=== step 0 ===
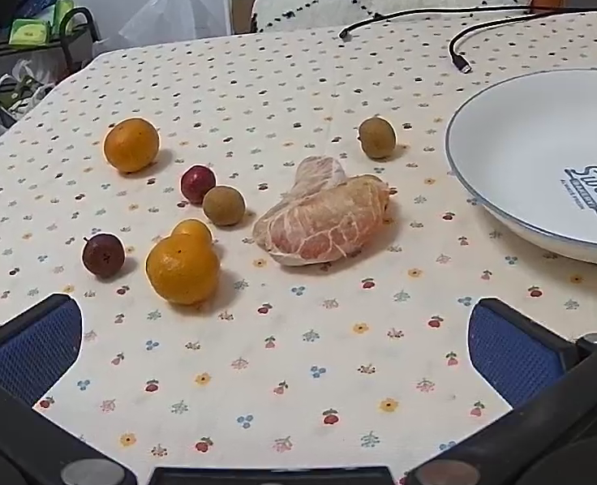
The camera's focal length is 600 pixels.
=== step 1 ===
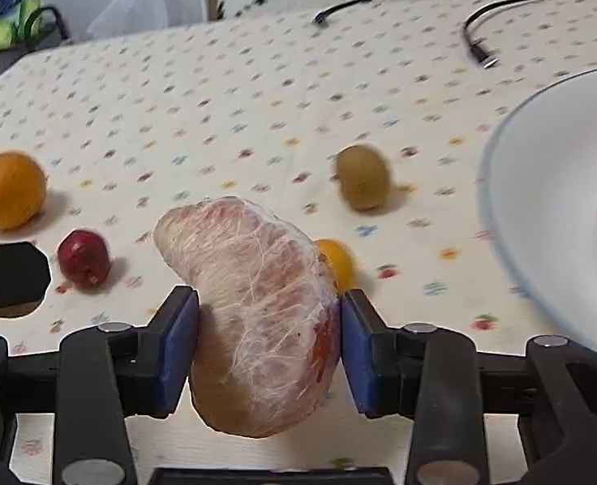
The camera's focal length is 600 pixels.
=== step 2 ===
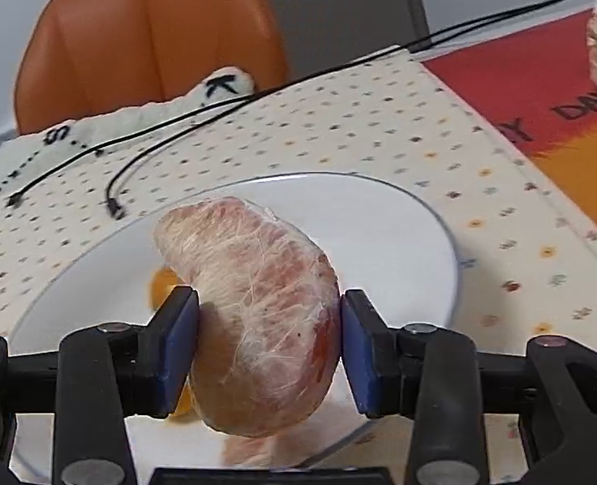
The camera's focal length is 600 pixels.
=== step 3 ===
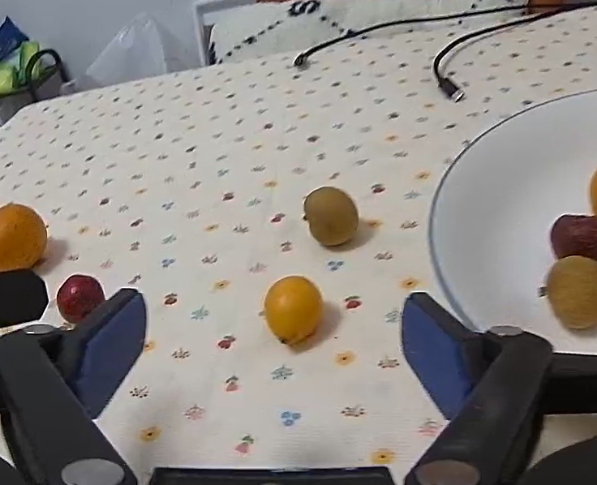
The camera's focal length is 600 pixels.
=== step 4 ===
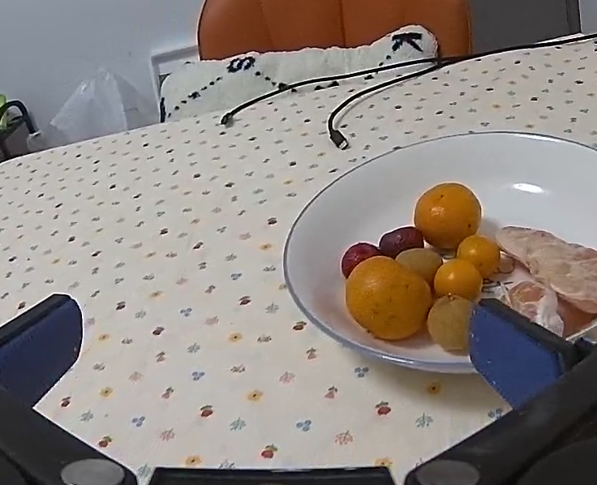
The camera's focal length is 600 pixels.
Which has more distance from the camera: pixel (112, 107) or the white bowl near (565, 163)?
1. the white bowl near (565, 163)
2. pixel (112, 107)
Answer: 2
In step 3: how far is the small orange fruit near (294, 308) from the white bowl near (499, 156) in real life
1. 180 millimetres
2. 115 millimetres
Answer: 2
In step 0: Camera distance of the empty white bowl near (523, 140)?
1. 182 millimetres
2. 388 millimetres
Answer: 2
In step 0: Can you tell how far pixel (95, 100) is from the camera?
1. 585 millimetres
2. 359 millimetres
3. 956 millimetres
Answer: 1
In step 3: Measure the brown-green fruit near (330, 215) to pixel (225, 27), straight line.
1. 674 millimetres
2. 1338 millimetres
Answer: 1
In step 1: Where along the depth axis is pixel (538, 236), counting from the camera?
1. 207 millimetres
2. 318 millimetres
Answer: 1
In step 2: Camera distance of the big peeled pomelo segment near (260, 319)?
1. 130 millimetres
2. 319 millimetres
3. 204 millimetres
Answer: 1
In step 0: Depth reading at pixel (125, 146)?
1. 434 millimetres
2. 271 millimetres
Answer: 1
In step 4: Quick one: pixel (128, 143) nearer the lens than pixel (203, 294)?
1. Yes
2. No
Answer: 2
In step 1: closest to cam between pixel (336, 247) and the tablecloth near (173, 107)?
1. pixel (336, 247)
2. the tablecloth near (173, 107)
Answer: 1
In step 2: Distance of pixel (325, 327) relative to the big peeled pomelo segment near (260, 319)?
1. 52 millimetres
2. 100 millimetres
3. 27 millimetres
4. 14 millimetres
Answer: 4
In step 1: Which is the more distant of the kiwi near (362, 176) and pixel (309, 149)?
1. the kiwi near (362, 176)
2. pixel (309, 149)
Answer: 2
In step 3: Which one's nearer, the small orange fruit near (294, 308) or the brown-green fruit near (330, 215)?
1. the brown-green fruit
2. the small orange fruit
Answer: 2
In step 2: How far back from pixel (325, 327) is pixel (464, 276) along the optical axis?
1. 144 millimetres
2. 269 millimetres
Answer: 1
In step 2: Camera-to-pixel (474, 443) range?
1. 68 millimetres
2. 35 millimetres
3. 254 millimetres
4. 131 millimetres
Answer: 1
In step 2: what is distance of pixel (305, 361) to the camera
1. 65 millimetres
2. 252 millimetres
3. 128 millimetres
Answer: 3
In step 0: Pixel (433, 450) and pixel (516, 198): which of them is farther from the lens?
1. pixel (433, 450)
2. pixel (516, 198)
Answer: 2
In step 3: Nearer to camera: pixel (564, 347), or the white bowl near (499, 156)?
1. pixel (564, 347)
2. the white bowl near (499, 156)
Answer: 1
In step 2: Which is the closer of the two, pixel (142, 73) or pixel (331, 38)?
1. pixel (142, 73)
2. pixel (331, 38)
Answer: 1
